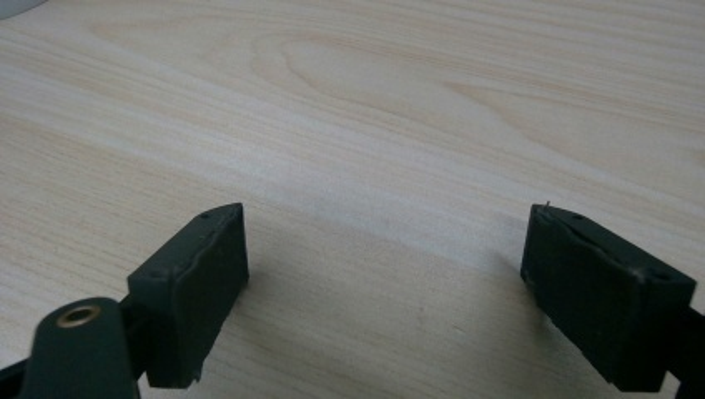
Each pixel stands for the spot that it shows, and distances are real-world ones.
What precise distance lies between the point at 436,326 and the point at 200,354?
5.9 centimetres

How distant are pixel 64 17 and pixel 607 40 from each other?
24.2 centimetres

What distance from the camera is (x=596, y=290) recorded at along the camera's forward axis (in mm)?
68

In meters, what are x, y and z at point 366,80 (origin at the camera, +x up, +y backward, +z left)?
(0.047, -0.142, -0.006)

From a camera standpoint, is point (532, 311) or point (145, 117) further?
point (145, 117)

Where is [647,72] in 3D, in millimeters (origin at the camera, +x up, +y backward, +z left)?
(51, -143, -118)

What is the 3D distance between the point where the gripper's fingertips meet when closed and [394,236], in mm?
7

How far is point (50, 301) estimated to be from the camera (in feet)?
0.330

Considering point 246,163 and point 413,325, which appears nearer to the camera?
point 413,325

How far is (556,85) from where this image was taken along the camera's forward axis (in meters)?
0.140

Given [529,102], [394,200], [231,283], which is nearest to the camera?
[231,283]

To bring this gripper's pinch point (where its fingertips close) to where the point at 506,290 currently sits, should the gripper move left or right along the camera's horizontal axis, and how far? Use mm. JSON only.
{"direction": "right", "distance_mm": 34}

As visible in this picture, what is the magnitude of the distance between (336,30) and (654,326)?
0.148 metres

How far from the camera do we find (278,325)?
3.81 inches

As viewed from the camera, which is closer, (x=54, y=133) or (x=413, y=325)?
(x=413, y=325)

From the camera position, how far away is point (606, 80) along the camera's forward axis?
0.463ft

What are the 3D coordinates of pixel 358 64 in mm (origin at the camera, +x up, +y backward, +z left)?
(55, -147, -3)

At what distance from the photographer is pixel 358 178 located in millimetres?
120

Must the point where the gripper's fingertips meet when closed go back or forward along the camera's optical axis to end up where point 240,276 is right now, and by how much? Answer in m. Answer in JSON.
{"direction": "back", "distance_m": 0.023}

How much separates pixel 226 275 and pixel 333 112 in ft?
0.256

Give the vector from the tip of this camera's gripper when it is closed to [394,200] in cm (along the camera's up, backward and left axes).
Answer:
(0.6, -0.3, -0.5)

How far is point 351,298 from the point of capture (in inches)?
3.94

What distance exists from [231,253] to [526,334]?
0.077 metres

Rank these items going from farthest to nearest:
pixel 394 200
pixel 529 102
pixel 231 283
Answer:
pixel 529 102, pixel 394 200, pixel 231 283

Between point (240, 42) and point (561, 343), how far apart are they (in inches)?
6.25

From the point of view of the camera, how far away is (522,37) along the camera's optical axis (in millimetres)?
154

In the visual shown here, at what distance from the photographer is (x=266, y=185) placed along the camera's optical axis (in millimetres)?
119
